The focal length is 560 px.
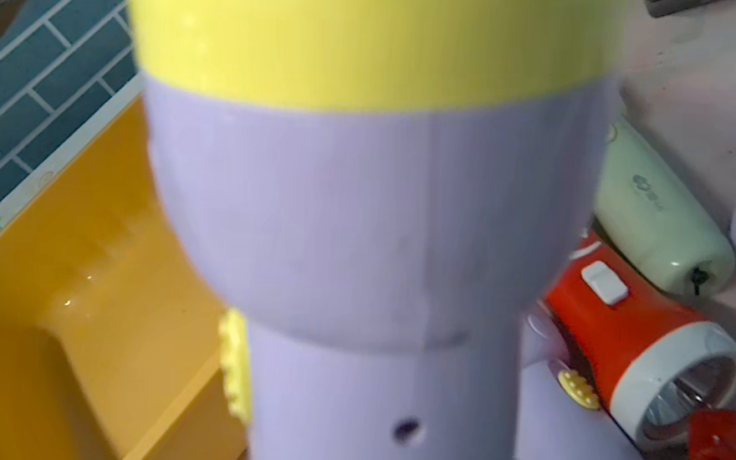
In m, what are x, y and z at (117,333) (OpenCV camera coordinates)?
(-0.169, 0.063, 0.390)

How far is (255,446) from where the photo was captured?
0.076 m

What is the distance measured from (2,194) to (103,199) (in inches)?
12.43

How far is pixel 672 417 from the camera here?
20.3cm

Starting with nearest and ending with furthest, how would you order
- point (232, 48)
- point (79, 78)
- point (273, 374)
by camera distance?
point (232, 48)
point (273, 374)
point (79, 78)

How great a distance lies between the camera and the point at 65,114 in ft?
2.140

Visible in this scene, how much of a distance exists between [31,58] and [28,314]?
0.334m

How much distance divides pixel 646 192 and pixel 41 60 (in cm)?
63.6

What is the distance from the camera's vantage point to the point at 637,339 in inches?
7.93

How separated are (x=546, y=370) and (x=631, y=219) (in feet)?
0.233

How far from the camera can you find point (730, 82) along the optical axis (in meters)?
0.294

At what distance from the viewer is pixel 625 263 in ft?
0.769

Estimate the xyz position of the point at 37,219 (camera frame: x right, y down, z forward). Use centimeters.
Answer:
(-23.1, -0.8, 39.5)

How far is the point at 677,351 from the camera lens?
19.2cm

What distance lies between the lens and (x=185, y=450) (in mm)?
249

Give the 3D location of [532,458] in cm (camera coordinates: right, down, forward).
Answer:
(5.7, 7.2, 20.4)

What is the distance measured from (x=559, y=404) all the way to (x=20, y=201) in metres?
0.568

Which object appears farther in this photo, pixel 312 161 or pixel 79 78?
pixel 79 78

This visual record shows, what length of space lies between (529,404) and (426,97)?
185 mm

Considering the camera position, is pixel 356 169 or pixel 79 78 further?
pixel 79 78

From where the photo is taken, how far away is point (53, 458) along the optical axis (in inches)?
12.85

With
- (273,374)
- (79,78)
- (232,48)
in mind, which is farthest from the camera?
(79,78)
